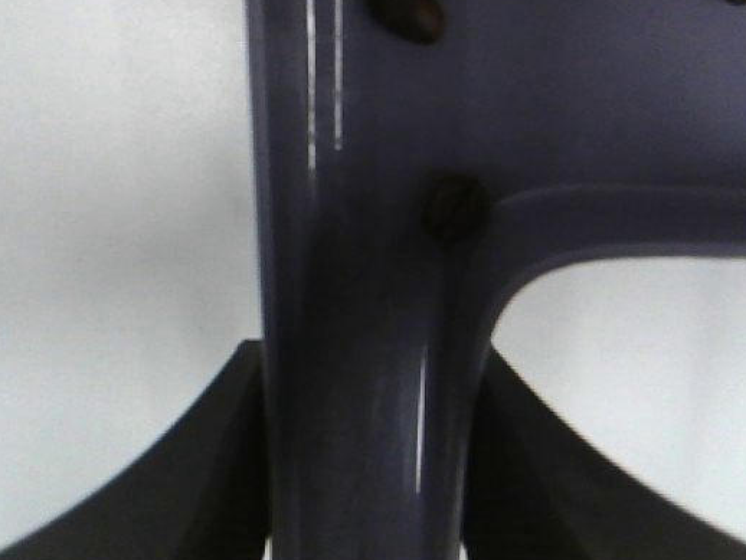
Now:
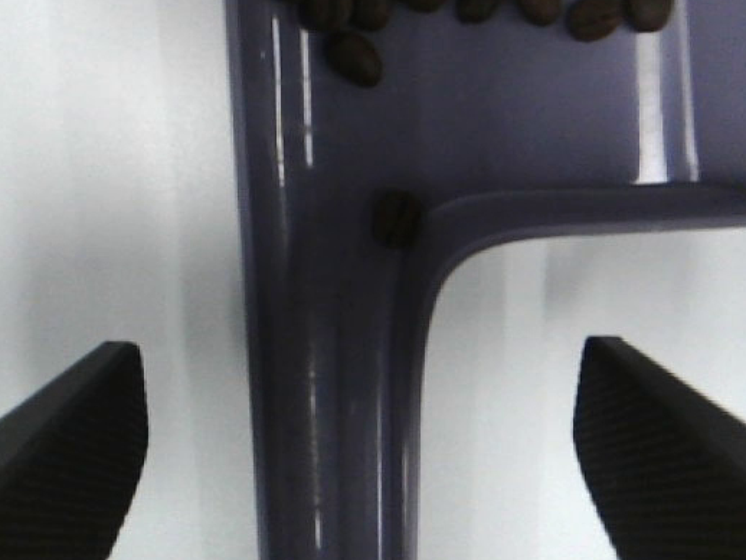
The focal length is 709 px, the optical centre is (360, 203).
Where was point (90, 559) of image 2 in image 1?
on the gripper
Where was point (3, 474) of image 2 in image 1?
on the gripper
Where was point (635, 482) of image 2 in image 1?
on the gripper
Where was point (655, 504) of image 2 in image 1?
on the gripper
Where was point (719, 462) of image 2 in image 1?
on the gripper
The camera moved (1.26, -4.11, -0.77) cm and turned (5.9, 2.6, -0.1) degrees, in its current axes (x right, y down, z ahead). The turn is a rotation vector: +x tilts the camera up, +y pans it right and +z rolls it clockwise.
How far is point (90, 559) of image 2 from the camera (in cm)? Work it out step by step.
Same point in image 1: it moves with the camera, so can't triangulate
Depth by eye ≈ 9.9 cm
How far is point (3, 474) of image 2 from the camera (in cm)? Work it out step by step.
Same point in image 1: it moves with the camera, so can't triangulate
Depth by eye ≈ 7.8 cm
